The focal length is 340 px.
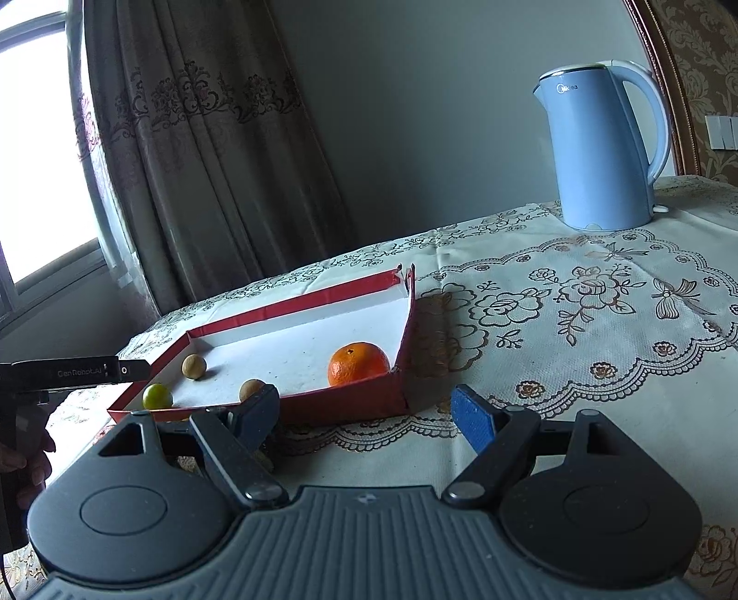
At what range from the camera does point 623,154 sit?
323 millimetres

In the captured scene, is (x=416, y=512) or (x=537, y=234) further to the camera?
(x=537, y=234)

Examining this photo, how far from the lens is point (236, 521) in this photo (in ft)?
0.16

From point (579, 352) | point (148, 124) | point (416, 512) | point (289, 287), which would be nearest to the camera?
point (416, 512)

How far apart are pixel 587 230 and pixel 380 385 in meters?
0.39

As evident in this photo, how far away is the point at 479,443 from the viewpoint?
101 mm

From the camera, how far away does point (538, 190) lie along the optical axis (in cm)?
92.7

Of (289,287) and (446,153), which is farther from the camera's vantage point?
(446,153)

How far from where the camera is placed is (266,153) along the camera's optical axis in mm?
1153

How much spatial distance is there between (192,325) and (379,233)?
912mm

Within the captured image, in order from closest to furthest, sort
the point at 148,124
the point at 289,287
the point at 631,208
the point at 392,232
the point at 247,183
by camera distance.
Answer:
the point at 631,208 < the point at 289,287 < the point at 148,124 < the point at 247,183 < the point at 392,232

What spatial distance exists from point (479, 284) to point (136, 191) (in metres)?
0.87

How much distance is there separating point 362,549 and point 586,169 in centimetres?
48.8

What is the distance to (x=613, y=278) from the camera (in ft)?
0.85

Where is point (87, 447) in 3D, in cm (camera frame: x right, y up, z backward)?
(-33.1, -16.6, -28.6)

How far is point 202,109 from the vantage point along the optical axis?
0.86 metres

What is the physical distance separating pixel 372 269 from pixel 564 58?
2.839ft

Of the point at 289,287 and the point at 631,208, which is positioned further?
the point at 289,287

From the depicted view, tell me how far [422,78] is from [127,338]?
1.25 m

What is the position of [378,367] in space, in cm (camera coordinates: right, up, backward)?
(0.9, -4.0, -23.1)

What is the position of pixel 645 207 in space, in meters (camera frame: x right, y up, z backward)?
(0.381, 0.136, -0.339)

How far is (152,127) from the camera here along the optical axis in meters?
0.73

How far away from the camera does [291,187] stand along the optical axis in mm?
1224
